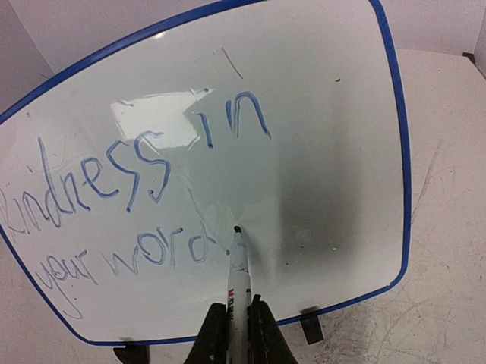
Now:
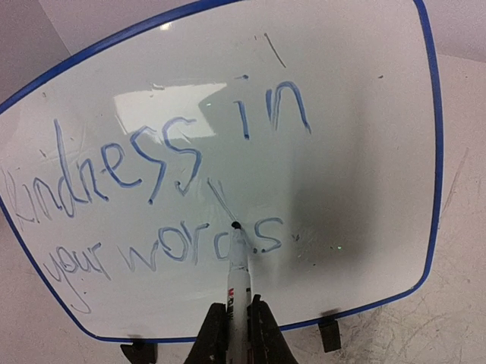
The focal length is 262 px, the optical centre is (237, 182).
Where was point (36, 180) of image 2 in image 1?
[24, 194]
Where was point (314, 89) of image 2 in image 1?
[271, 97]
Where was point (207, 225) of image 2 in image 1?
[181, 230]
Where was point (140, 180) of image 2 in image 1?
[118, 190]
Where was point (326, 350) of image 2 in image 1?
[309, 342]
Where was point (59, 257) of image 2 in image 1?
[50, 265]
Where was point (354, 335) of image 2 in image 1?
[336, 326]
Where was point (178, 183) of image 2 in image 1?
[152, 191]
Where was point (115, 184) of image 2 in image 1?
[95, 195]
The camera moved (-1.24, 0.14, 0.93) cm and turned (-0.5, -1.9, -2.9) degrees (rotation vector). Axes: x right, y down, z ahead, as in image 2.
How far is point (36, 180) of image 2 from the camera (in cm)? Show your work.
Match in image 1: (24, 194)
Lens distortion: too large to triangulate
Estimated depth ≈ 13.6 cm
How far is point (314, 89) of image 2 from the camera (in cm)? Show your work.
Match in image 1: (271, 97)
Lens distortion: too large to triangulate
Estimated depth ≈ 11.1 cm
